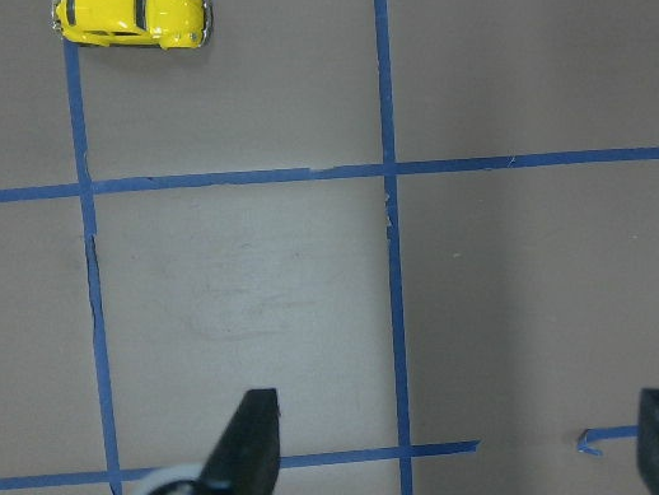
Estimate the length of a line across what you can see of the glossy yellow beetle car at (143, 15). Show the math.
Actual size ≈ 11.5 cm
Opposite edges: (51, 11), (211, 18)
Apparent size = √((211 − 51)² + (18 − 11)²) = 160 px
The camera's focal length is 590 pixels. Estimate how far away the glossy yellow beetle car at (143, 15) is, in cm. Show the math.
Distance from the camera = focal length × actual size ÷ apparent size = 590 × 11.5 ÷ 160 = 42.4 cm
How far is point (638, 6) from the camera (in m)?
0.482
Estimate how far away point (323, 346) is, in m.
0.490
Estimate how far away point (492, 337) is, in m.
0.498
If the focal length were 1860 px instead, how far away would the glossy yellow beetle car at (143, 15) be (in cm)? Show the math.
Distance from the camera = focal length × actual size ÷ apparent size = 1860 × 11.5 ÷ 160 = 133.7 cm
